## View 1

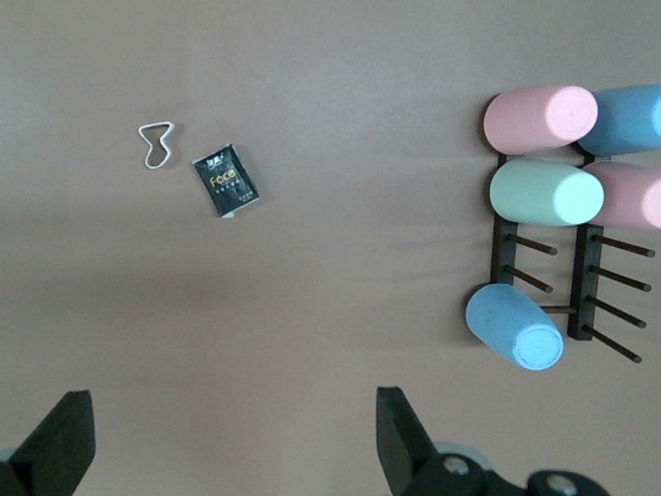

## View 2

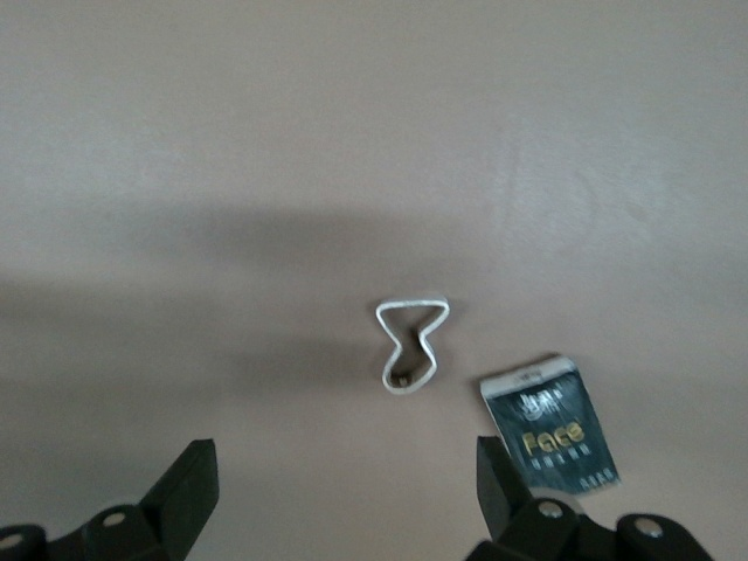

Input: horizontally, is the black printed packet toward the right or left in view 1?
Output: Left
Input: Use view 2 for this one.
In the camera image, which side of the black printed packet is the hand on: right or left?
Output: Left
